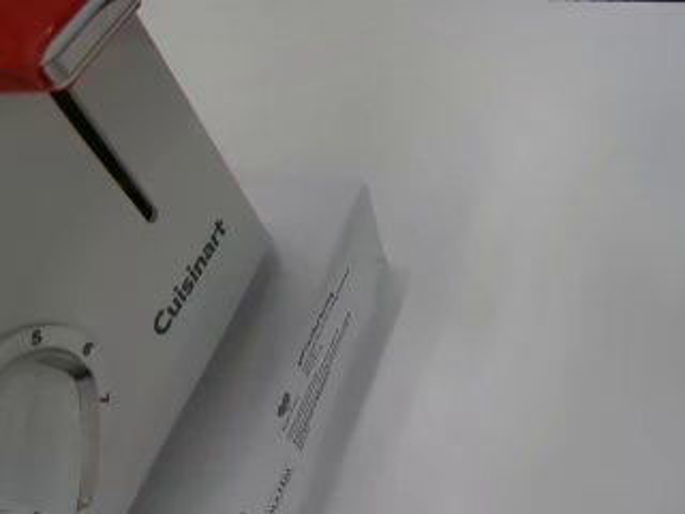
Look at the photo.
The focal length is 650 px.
Estimate the distance between the camera and the dial seen at x=41, y=418.
(1) 8.8 cm
(2) 15.3 cm
(2)
camera to the surface at x=623, y=35 distance pls
(1) 36.6 cm
(2) 10.2 cm
(3) 23.9 cm
(4) 15.6 cm
(1)
does the surface at x=549, y=146 sit further than 20 cm away from the lens
(1) Yes
(2) No
(1)
Next, the distance between the dial seen at x=41, y=418 and the surface at x=7, y=191.
(1) 5.3 cm
(2) 2.2 cm
(3) 3.4 cm
(1)
How much more depth does the surface at x=206, y=67 have than the surface at x=123, y=292?
(1) 107.7 cm
(2) 26.5 cm
(3) 53.4 cm
(4) 13.2 cm
(2)
What depth would a depth sensor at the camera report for the surface at x=268, y=258?
(1) 13.1 cm
(2) 25.1 cm
(2)
Does the surface at x=7, y=191 appear deeper in the image than the surface at x=287, y=392?
(1) No
(2) Yes
(1)
